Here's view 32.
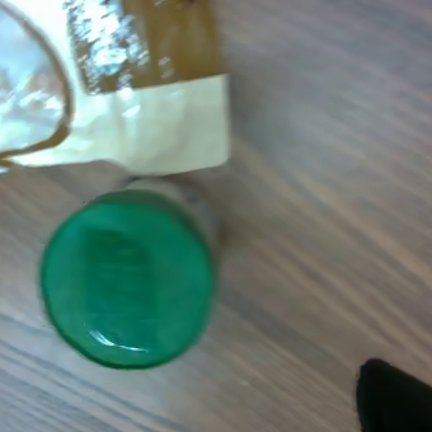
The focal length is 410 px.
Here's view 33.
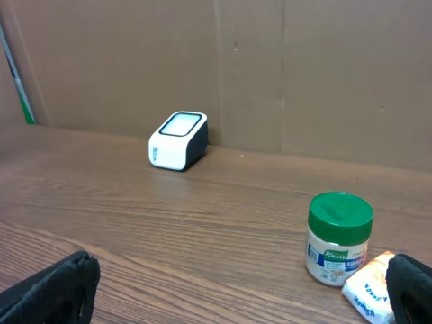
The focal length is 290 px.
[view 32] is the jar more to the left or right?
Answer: left
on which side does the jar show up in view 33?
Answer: right
